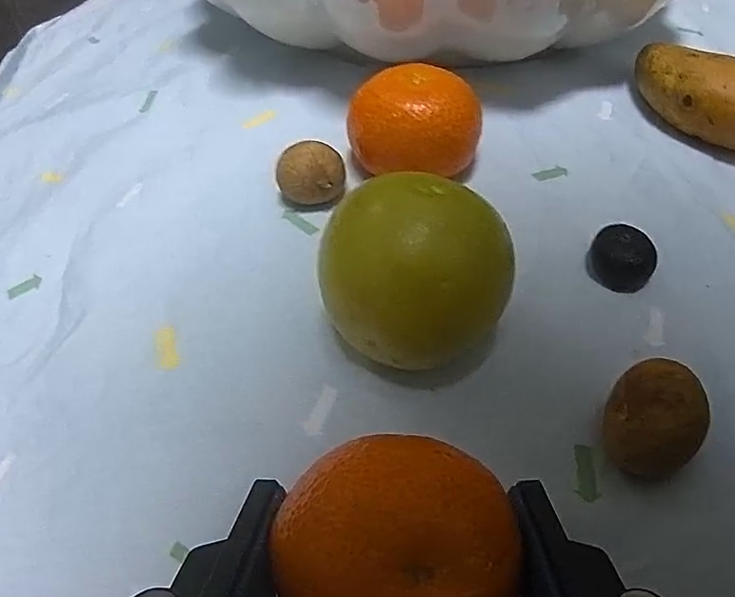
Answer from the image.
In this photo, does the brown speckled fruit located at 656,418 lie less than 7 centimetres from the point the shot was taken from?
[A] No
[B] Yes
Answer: [A]
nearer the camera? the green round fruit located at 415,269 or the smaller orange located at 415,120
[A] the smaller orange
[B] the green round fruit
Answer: [B]
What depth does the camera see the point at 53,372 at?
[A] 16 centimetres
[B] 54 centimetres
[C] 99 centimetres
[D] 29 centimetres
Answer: [A]
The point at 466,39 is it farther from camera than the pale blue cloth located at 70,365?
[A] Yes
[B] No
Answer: [A]
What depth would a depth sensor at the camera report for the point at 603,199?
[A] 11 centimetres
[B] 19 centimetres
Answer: [B]
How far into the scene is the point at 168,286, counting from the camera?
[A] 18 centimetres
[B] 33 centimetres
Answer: [A]
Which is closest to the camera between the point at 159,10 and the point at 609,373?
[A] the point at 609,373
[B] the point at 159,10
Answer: [A]
